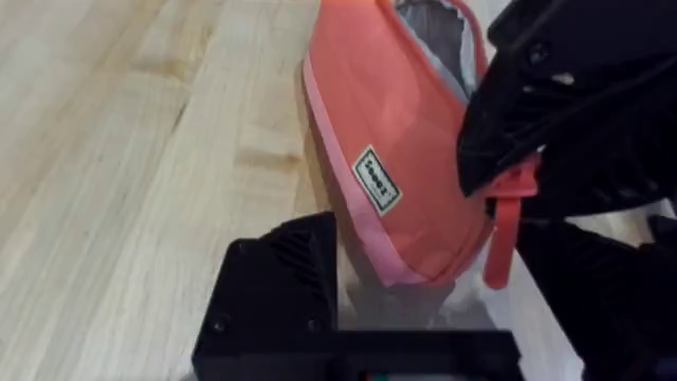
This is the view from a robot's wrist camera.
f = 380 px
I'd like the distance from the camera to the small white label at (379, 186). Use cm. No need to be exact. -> about 23 cm
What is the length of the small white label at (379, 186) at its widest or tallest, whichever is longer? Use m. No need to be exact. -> about 0.04 m
